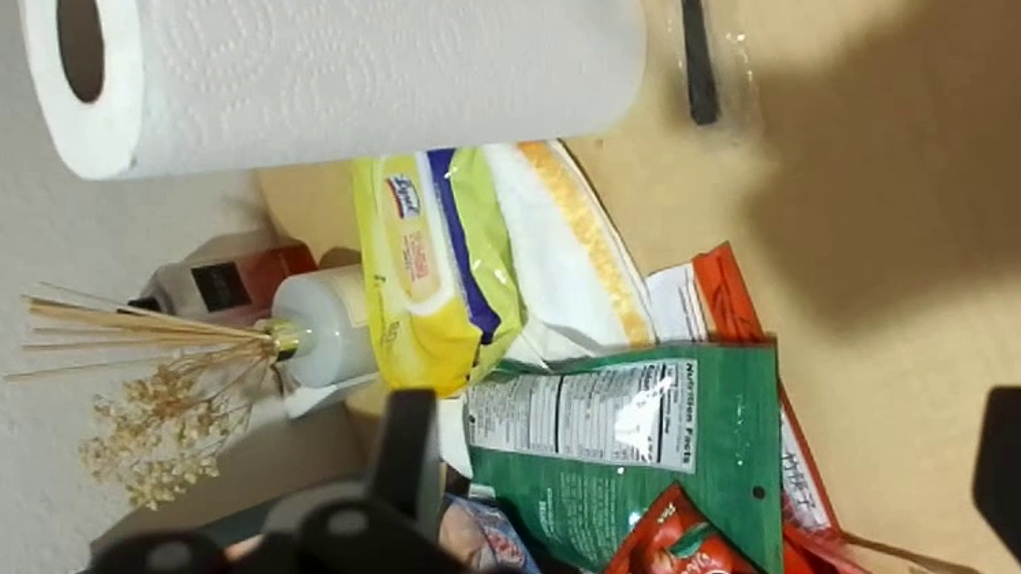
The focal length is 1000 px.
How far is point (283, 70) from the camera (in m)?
0.369
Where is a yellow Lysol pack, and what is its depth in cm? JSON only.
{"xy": [440, 275], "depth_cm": 59.5}
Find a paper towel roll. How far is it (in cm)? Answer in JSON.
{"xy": [264, 29], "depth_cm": 36.0}
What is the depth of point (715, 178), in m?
0.508
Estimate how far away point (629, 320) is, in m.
0.548
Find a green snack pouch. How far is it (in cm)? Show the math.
Position in the image: (615, 425)
Edges: (622, 353), (622, 540)
Size in pixels = 540 - 353 = 187 px
Actual size: about 10.1 cm
Depth = focal length * actual size / size in pixels = 1000 * 10.1 / 187 = 54.0 cm
